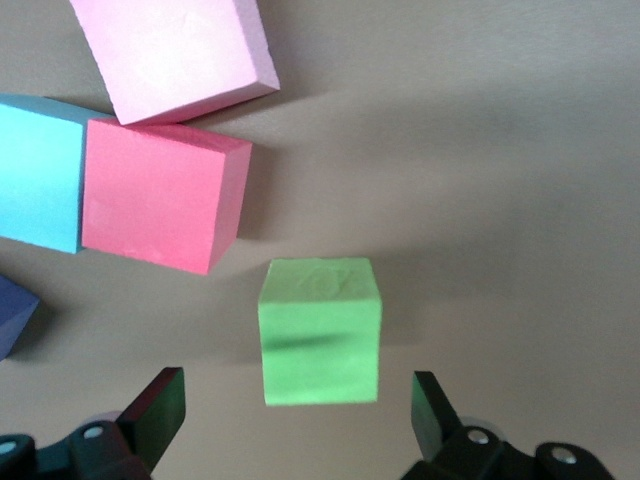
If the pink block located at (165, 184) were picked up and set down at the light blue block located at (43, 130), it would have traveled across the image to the left.
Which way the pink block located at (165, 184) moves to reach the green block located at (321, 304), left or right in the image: right.
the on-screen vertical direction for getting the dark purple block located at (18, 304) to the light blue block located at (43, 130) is up
